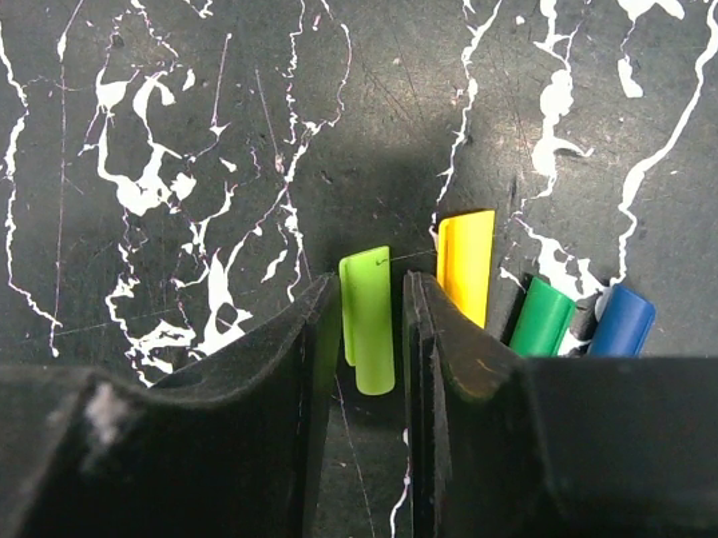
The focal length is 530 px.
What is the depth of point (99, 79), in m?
0.152
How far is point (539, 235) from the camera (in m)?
0.148
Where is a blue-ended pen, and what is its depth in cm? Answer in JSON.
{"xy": [629, 315], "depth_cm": 14.0}
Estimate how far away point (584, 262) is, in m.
0.148
